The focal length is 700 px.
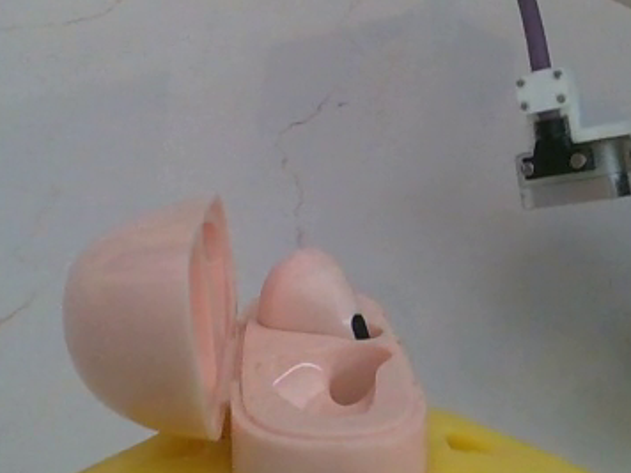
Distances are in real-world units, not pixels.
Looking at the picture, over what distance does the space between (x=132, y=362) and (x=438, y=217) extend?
0.305 meters

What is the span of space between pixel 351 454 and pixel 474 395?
22.6 centimetres

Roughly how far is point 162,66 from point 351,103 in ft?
0.393

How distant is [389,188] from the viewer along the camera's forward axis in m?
0.372

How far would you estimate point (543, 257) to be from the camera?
35.1 centimetres

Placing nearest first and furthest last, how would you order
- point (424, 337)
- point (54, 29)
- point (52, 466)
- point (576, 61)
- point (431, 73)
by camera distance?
point (52, 466) < point (424, 337) < point (54, 29) < point (431, 73) < point (576, 61)

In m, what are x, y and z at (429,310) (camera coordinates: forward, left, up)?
(0.308, -0.050, -0.032)

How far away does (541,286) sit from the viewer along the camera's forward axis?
0.334m

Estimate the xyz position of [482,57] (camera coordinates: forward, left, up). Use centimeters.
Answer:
(52.0, -12.7, 13.6)

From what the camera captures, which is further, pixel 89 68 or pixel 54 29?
pixel 54 29

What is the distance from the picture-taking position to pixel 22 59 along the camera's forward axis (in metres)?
0.403

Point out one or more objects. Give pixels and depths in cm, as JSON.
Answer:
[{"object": "pale pink charging case", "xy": [321, 470], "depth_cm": 6.4}]

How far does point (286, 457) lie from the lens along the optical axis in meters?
0.065

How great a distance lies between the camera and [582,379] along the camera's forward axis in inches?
11.55

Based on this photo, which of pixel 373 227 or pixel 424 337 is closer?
pixel 424 337

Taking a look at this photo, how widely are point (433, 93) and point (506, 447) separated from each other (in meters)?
0.409

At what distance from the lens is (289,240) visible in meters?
0.326

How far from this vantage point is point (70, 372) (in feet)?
0.828
